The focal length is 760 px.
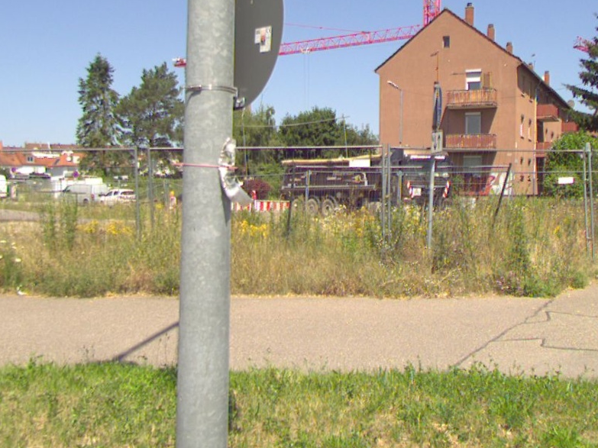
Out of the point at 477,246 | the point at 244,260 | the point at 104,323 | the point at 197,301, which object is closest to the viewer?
the point at 104,323

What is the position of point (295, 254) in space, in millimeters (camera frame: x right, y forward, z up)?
(-51, 10565, -404)

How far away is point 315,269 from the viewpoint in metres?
10.1

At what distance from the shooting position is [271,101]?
66.6 metres

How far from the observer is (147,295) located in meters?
9.71

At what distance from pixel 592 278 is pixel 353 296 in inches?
154

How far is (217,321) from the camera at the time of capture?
322 inches

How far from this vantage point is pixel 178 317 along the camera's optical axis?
27.6 ft

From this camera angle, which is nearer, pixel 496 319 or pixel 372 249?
pixel 496 319

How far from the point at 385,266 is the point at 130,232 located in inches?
147

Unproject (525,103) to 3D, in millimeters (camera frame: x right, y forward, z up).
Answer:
(15084, 50546, 7775)

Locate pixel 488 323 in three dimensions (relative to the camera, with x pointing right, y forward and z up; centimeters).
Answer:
(205, 829, -103)

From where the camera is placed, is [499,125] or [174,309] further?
[499,125]

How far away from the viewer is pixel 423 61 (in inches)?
2018

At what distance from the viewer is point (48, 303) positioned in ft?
30.0

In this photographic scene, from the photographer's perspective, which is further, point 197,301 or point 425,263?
point 425,263

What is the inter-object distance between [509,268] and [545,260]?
716mm

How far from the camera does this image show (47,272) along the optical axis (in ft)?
32.5

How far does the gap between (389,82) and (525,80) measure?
8981 millimetres

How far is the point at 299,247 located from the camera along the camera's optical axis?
10.6 metres

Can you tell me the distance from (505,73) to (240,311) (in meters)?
43.9

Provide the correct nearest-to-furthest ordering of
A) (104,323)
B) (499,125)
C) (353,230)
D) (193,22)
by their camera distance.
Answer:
(193,22) → (104,323) → (353,230) → (499,125)

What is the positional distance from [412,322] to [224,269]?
2.94m
